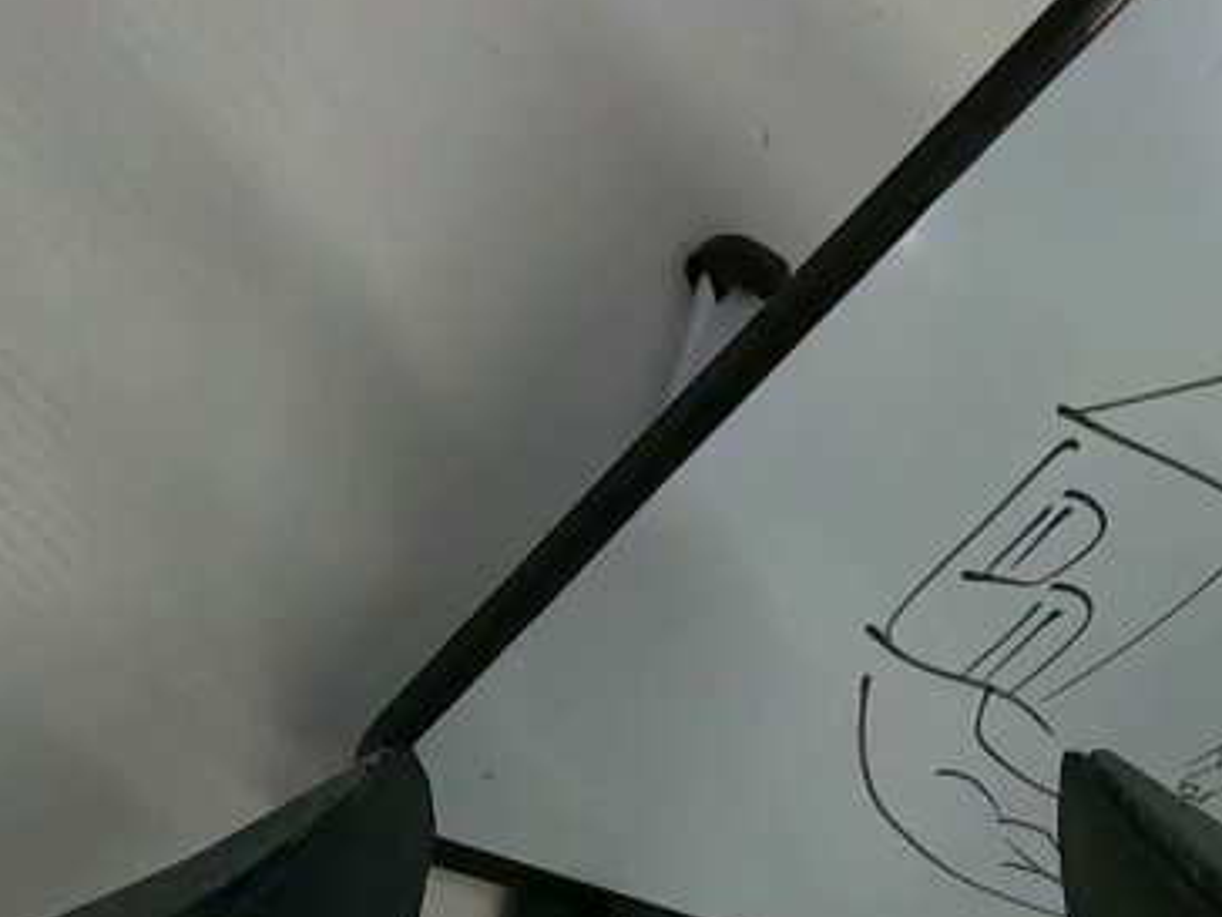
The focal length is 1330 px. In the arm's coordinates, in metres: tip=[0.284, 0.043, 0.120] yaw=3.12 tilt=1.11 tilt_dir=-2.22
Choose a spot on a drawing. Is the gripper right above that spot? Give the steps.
Drawing: pixel (955, 737)
Spot straight below the gripper: (385, 721)
Gap right in the picture: about 0.107 m
Gap up in the picture: about -0.012 m
Picture right, in the arm's axes = (cos(yaw), sin(yaw)) = (cos(3.12), sin(3.12)) = (-1.000, 0.022)
Picture up, in the arm's axes = (-sin(yaw), cos(yaw)) = (-0.022, -1.000)
Move = gap right * picture right + gap up * picture up = 0.107 * (-1.000, 0.022) + (-0.012) * (-0.022, -1.000) = (-0.107, 0.014) m
New position = tip + move = (0.284, 0.043) + (-0.107, 0.014) = (0.177, 0.057) m
Length of the move = sqrt((-0.107)^2 + 0.014^2) = 0.108 m
Lined up (within 0.02 m)? 0.108 >= 0.02, so no
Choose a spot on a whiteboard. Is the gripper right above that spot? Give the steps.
Whiteboard: pixel (1180, 434)
Spot straight below the gripper: (385, 721)
Gap right in the picture: about 0.109 m
Gap up in the picture: about 0.045 m
Picture right, in the arm's axes = (cos(yaw), sin(yaw)) = (cos(3.12), sin(3.12)) = (-1.000, 0.022)
Picture up, in the arm's axes = (-sin(yaw), cos(yaw)) = (-0.022, -1.000)
Move = gap right * picture right + gap up * picture up = 0.109 * (-1.000, 0.022) + 0.045 * (-0.022, -1.000) = (-0.110, -0.043) m
New position = tip + move = (0.284, 0.043) + (-0.110, -0.043) = (0.174, 0.000) m
Length of the move = sqrt((-0.110)^2 + (-0.043)^2) = 0.118 m
Lined up (within 0.02 m)? 0.118 >= 0.02, so no
